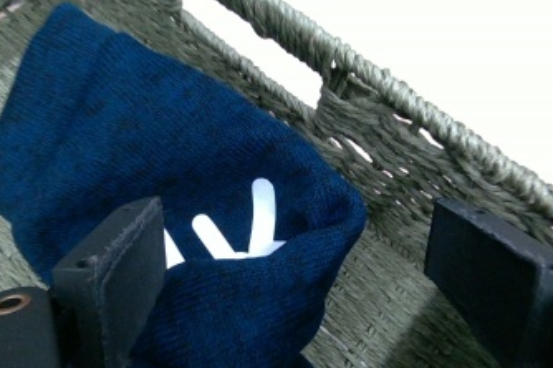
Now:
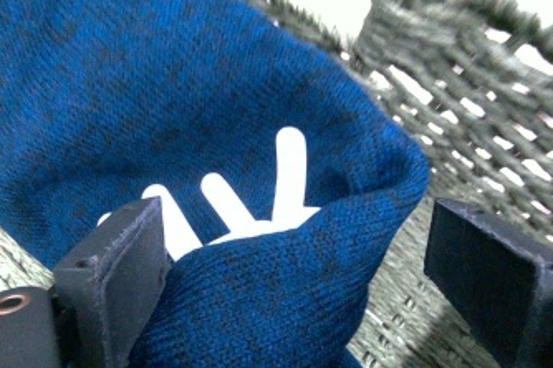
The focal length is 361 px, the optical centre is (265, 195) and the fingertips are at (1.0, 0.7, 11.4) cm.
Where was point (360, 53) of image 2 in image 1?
[317, 125]
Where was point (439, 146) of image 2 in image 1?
[385, 196]
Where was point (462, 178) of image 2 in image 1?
[405, 221]
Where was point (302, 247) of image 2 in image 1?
[278, 268]
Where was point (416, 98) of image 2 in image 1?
[363, 158]
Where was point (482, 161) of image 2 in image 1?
[416, 208]
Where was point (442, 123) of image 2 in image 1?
[383, 178]
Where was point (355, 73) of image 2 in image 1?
[316, 138]
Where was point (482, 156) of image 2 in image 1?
[415, 204]
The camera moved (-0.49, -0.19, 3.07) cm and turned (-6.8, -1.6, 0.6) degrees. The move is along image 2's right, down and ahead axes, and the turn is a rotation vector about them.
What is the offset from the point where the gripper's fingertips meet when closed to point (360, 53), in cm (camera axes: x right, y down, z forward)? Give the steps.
Match in image 1: (317, 125)
Lens distortion: small
Without the rotation = (317, 125) rotated by (6.8, 1.6, -0.6) degrees = (328, 78)
Shift in x = 328 - 360 = -32 px
Pixels from centre = 328 - 265 = 63 px
Depth = (focal length × move right - pixels from centre × move ahead) / shift = (361 × (-0.49) - 63 × 3.07) / (-32) = (-176.89 - 193.41) / (-32) = -370.3 / (-32) = 11.6 cm
Right of the camera = (x - centre x) × depth / focal length = (360 - 265) × 11.6 / 361 = 3.1 cm
Down from the camera = (y - centre y) × depth / focal length = (53 - 195) × 11.6 / 361 = -4.6 cm
From the fingertips = (right, down, depth) - fingertips = (3.1, -4.6, 11.6) - (1.0, 0.7, 11.4) = (2.1, -5.3, 0.2) cm
Between the fingers? no
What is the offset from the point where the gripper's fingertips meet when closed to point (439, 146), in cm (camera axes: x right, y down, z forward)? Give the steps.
Match in image 1: (385, 196)
Lens distortion: small
Without the rotation = (385, 196) rotated by (6.8, 1.6, -0.6) degrees = (397, 151)
Shift in x = 397 - 439 = -42 px
Pixels from centre = 397 - 265 = 132 px
Depth = (focal length × move right - pixels from centre × move ahead) / shift = (361 × (-0.49) - 132 × 3.07) / (-42) = (-176.89 - 405.24) / (-42) = -582.13 / (-42) = 13.9 cm
Right of the camera = (x - centre x) × depth / focal length = (439 - 265) × 13.9 / 361 = 6.7 cm
Down from the camera = (y - centre y) × depth / focal length = (146 - 195) × 13.9 / 361 = -1.9 cm
From the fingertips = (right, down, depth) - fingertips = (6.7, -1.9, 13.9) - (1.0, 0.7, 11.4) = (5.7, -2.6, 2.5) cm
Between the fingers? no
